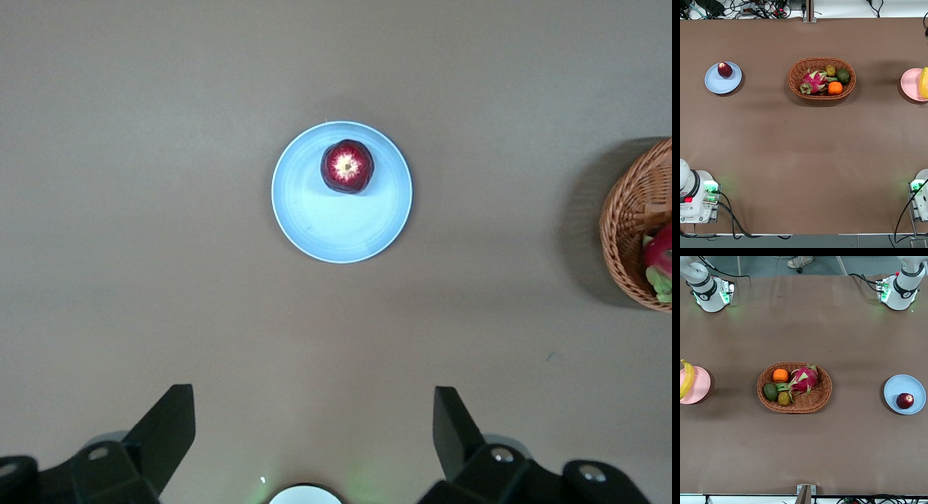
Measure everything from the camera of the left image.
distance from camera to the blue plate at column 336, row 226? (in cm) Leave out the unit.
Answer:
60.5
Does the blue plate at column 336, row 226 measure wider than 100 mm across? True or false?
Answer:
true
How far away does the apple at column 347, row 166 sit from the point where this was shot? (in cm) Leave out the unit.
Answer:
50.9
